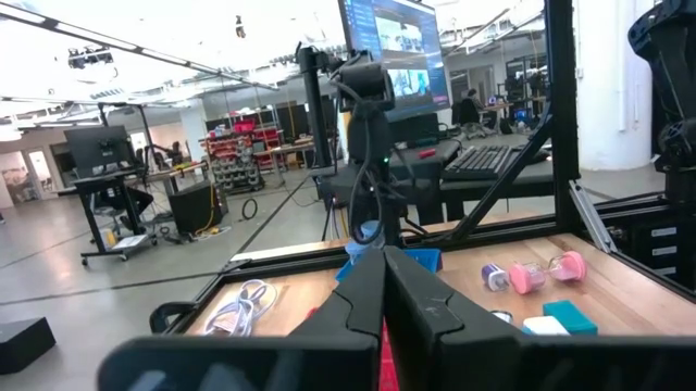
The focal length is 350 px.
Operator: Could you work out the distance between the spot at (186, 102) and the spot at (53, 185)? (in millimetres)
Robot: Around 2235 mm.
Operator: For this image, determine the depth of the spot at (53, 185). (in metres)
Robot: Around 5.017 m.
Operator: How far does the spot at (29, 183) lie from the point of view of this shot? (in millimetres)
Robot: Around 4916 mm.
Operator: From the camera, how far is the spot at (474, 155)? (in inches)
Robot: Around 45.3 in.
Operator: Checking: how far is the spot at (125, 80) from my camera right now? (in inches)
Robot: Around 191.4 in.
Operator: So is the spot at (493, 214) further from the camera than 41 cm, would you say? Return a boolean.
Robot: True
